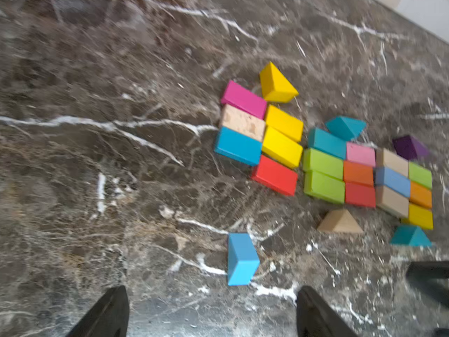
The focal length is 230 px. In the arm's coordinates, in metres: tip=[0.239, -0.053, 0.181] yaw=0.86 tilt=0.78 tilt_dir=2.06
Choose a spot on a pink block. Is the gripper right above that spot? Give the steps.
Pink block: at (239, 97)
Spot straight below the gripper: (155, 254)
Error right in the picture ≈ 0.098 m
Error up in the picture ≈ 0.185 m
Picture right, in the arm's axes = (cos(yaw), sin(yaw)) = (cos(0.86), sin(0.86)) = (0.652, 0.758)
Picture up, in the arm's axes = (-sin(yaw), cos(yaw)) = (-0.758, 0.652)
Move = error right * picture right + error up * picture up = 0.098 * (0.652, 0.758) + 0.185 * (-0.758, 0.652) = (-0.076, 0.195) m
Target = tip + move = (0.239, -0.053) + (-0.076, 0.195) = (0.163, 0.142) m
Length of the move = sqrt((-0.076)^2 + 0.195^2) = 0.209 m
Lined up (within 0.02 m)? 0.209 >= 0.02, so no
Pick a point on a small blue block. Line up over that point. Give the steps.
Small blue block: at (244, 259)
Spot straight below the gripper: (155, 254)
Error right in the picture ≈ 0.094 m
Error up in the picture ≈ -0.005 m
Picture right, in the arm's axes = (cos(yaw), sin(yaw)) = (cos(0.86), sin(0.86)) = (0.652, 0.758)
Picture up, in the arm's axes = (-sin(yaw), cos(yaw)) = (-0.758, 0.652)
Move = error right * picture right + error up * picture up = 0.094 * (0.652, 0.758) + (-0.005) * (-0.758, 0.652) = (0.065, 0.068) m
Target = tip + move = (0.239, -0.053) + (0.065, 0.068) = (0.304, 0.015) m
Length of the move = sqrt(0.065^2 + 0.068^2) = 0.094 m
Lined up to begin with (within 0.02 m)? 0.094 >= 0.02, so no
